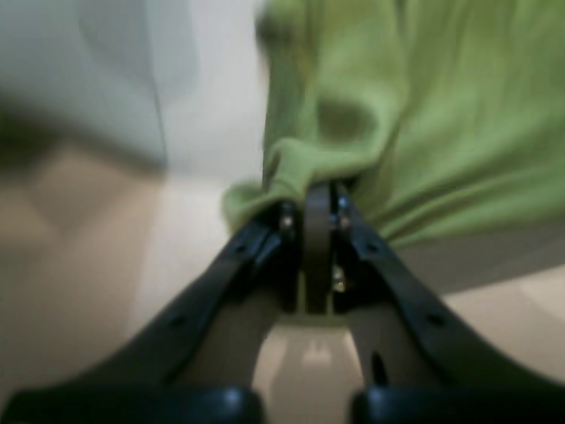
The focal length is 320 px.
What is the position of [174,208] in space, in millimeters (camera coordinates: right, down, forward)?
(-111, -4, 345)

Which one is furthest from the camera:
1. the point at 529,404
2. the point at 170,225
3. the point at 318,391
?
the point at 170,225

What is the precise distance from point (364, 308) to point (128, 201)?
0.347 meters

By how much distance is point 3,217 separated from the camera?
46.5 cm

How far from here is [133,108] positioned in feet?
1.045

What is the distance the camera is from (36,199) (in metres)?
0.440

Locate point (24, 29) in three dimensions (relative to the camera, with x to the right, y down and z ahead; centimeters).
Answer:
(-17.7, -12.6, 23.5)

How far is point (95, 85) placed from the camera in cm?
28.2

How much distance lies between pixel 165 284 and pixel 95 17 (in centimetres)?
25.9

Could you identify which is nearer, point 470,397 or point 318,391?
point 470,397

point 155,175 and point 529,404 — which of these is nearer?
point 529,404

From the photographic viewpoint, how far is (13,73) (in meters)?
0.218

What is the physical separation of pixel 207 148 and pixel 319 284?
273 millimetres

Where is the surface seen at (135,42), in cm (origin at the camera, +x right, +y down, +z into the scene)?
(-15.8, -18.4, 36.2)

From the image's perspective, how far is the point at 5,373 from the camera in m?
0.412

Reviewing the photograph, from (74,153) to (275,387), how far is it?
1.217 ft

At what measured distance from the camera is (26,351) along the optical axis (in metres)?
0.401

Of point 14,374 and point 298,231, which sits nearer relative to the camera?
point 298,231

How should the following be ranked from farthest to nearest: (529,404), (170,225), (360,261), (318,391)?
(170,225)
(318,391)
(360,261)
(529,404)

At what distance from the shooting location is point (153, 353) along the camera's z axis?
0.056 metres

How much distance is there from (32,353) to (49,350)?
0.105ft

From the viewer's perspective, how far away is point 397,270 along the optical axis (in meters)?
0.073
